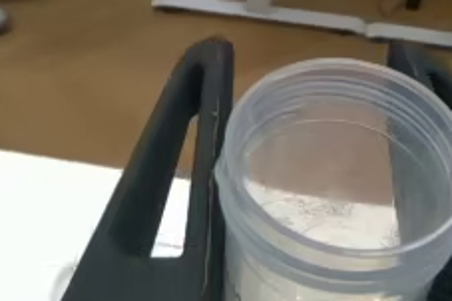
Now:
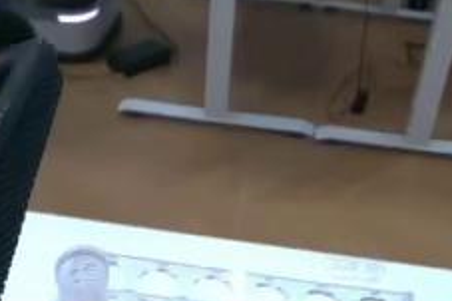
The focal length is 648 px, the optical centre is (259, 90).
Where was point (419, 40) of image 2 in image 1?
out of view
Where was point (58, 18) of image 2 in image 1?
out of view
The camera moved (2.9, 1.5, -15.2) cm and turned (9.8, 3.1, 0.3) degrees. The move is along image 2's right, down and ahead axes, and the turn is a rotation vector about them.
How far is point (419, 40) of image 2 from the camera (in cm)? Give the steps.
Match in image 1: out of view, so can't triangulate
Depth by eye ≈ 258.3 cm
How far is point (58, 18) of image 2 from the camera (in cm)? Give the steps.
Match in image 1: out of view, so can't triangulate
Depth by eye ≈ 210.9 cm
